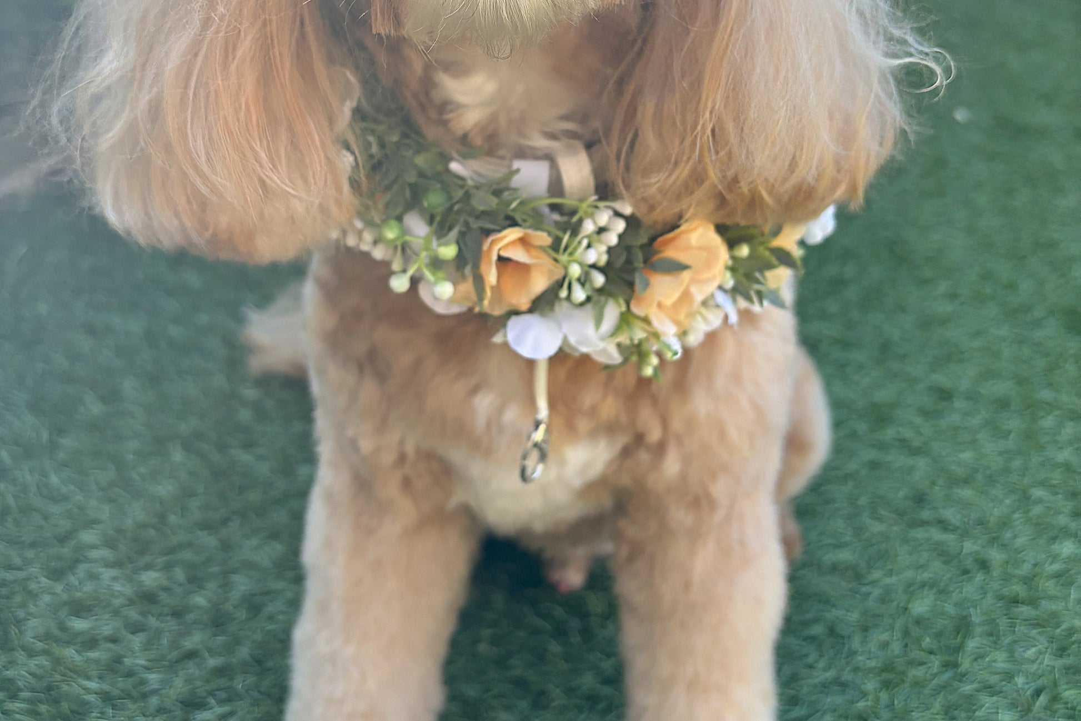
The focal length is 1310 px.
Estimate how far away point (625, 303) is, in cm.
49.0
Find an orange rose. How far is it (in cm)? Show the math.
Pixel: (684, 283)
Edge pixels: (654, 326), (711, 224)
Size in the image = sqrt((711 - 654)**2 + (326 - 224)**2) = 117 px
Real size ~ 4.3 cm
Distance from the camera = focal length * real size / size in the image = 1310 * 4.3 / 117 = 48.1 cm
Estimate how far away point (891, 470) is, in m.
0.684
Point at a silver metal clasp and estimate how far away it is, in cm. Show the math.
Pixel: (535, 452)
Edge pixels: (528, 482), (544, 418)
Size in the image = sqrt((544 - 528)**2 + (482 - 418)**2) = 66 px
Real size ~ 2.5 cm
Distance from the camera = focal length * real size / size in the image = 1310 * 2.5 / 66 = 49.6 cm
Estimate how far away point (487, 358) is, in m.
0.503
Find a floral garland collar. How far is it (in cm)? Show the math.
Pixel: (555, 257)
Edge pixels: (360, 205), (784, 304)
Size in the image = sqrt((784 - 360)**2 + (304 - 205)**2) = 435 px
Real size ~ 16.2 cm
Distance from the camera = focal length * real size / size in the image = 1310 * 16.2 / 435 = 48.8 cm
